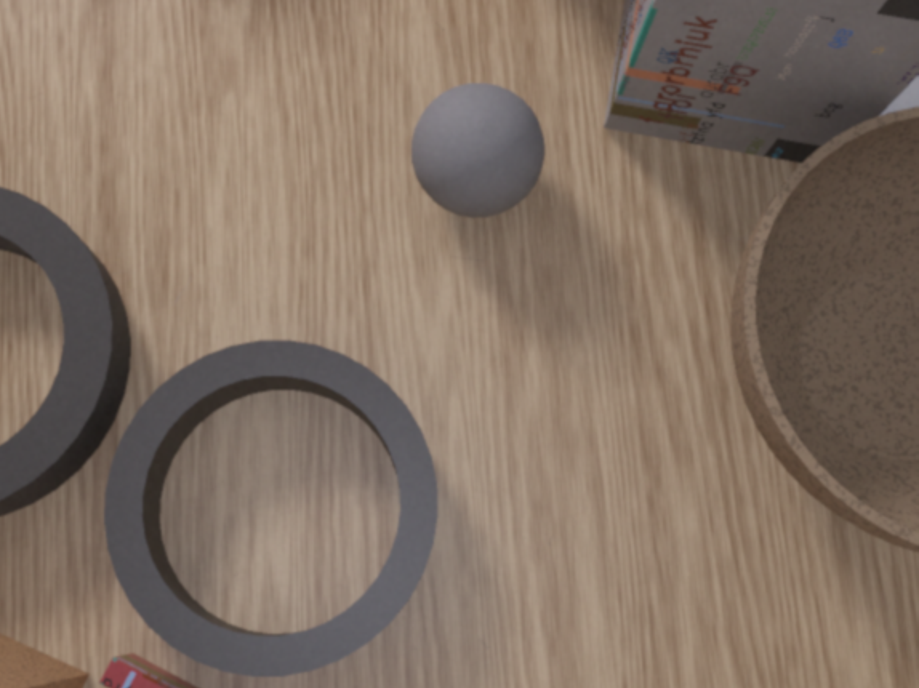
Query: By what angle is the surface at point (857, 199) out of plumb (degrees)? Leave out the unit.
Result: 36
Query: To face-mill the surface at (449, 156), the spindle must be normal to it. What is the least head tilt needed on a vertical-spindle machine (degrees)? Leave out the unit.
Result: 38
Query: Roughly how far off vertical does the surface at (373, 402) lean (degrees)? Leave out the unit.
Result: 90
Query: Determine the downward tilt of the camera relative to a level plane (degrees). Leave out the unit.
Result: 77
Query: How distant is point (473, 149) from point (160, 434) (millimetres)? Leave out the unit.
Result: 127
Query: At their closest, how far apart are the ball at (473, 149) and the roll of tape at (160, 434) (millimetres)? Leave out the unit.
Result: 58
